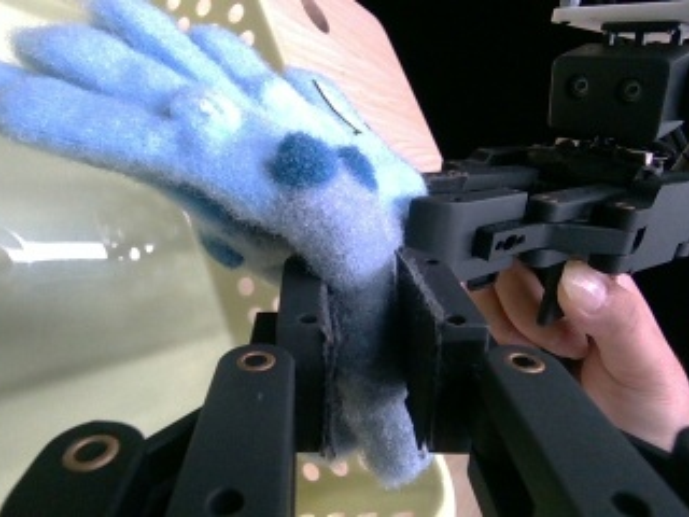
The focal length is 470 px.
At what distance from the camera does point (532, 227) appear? 14.0 centimetres
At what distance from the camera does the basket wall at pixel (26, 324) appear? 15.9 centimetres
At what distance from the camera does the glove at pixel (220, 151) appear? 8.3 centimetres
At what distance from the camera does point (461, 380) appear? 6.8 centimetres
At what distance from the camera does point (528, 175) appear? 18.5 centimetres
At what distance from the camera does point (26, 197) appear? 17.4 centimetres
